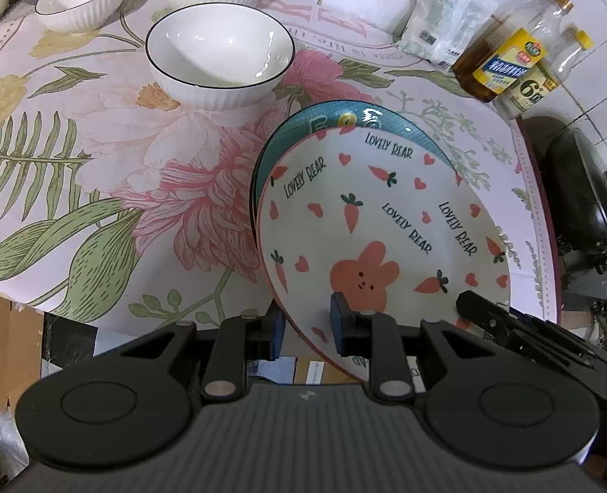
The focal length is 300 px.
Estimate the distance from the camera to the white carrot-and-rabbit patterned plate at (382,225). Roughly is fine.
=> Roughly 215 mm.
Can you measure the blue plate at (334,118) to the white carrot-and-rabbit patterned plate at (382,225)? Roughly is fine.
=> Roughly 90 mm.
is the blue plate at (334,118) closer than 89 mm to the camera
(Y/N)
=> N.
